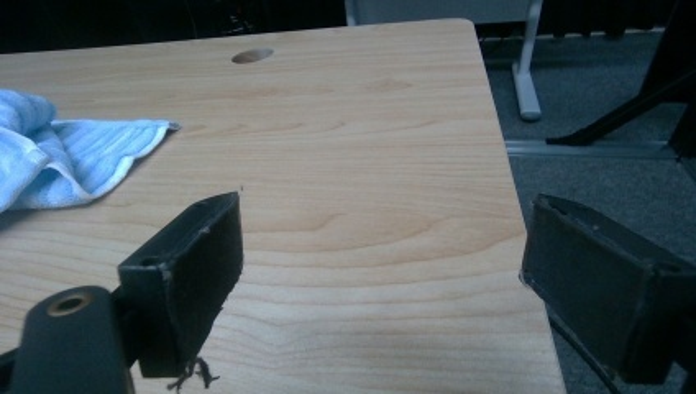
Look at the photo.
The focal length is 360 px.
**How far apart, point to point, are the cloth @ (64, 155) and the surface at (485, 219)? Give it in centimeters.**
about 28.2cm

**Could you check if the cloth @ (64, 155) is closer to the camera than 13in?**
yes

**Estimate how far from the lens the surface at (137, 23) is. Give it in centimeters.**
about 127.2cm

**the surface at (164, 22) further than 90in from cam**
no

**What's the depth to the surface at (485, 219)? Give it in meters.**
about 0.180m

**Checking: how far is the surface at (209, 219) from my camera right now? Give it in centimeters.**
about 8.0cm

